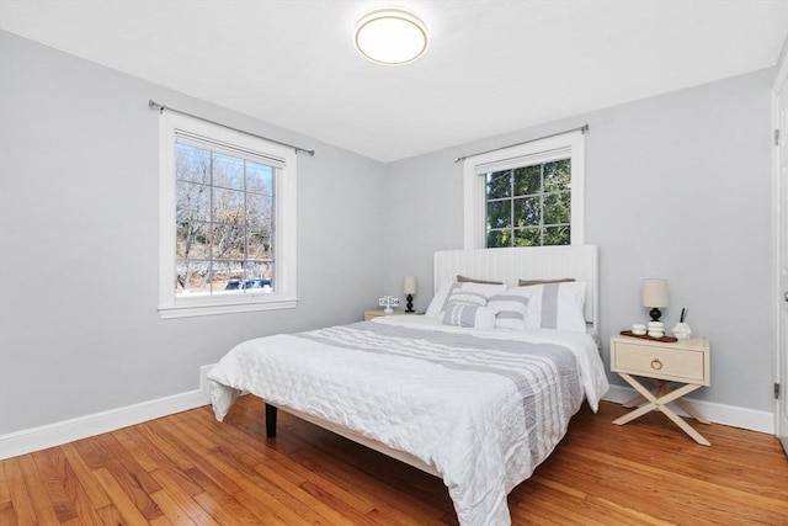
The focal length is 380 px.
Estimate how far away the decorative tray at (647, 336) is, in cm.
256.0
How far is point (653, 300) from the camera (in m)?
2.710
